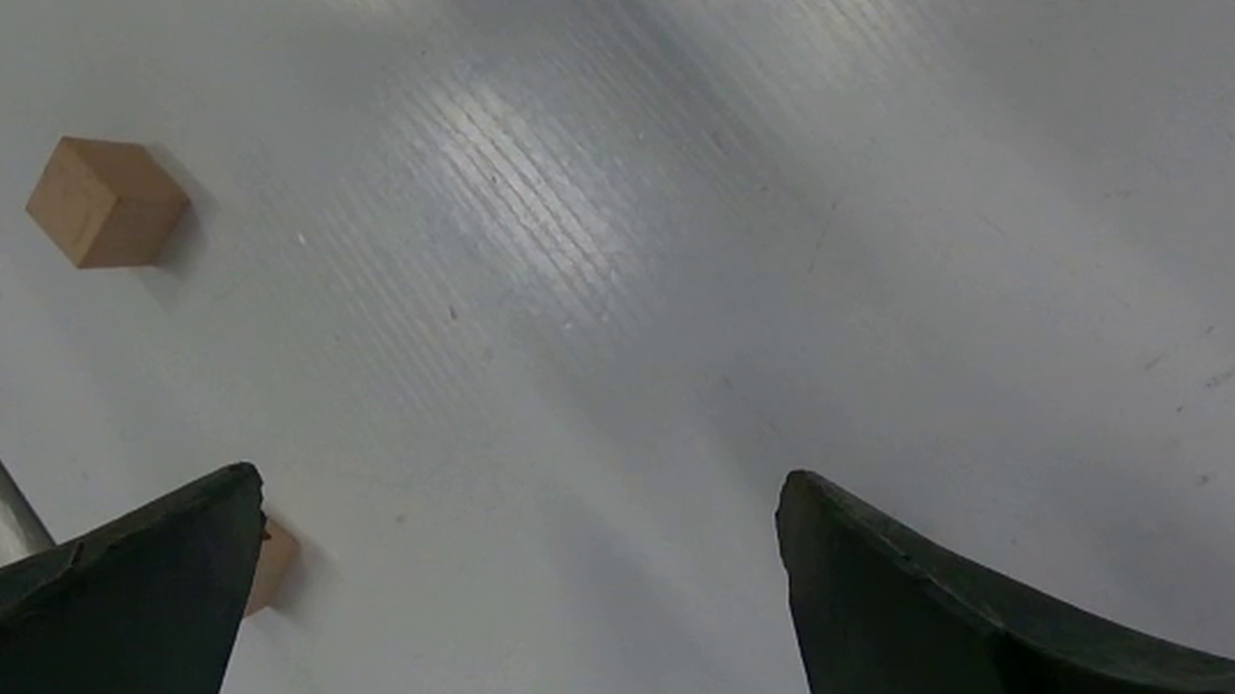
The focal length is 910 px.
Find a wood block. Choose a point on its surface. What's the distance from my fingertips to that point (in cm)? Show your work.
Where the fingertips would meet: at (517, 489), depth ≈ 14.9 cm
Wood block: at (109, 207), depth ≈ 27.2 cm
Ahead = object depth - fingertip depth = 27.2 - 14.9 = 12.3 cm
Right of the fingertips ≈ -12.8 cm
Down from the fingertips ≈ -7.0 cm
Distance = sqrt(ahead^2 + right^2 + down^2) = sqrt(12.3^2 + (-12.8)^2 + (-7.0)^2) = 19.1 cm
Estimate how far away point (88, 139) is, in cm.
31.0
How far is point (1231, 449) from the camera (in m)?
0.198
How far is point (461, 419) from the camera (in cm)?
27.1
